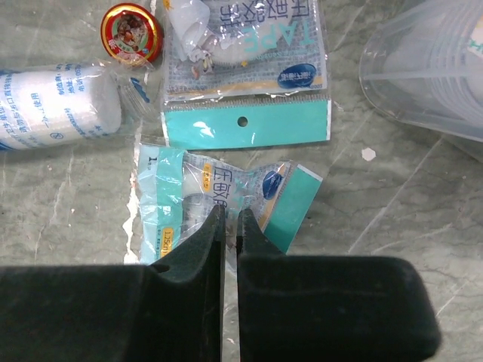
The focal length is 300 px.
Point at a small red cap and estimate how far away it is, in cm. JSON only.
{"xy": [131, 33], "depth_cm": 12.8}
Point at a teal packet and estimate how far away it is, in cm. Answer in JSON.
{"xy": [182, 184], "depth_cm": 14.6}
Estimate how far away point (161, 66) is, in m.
0.14
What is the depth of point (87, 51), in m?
0.14
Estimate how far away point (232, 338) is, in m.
0.07
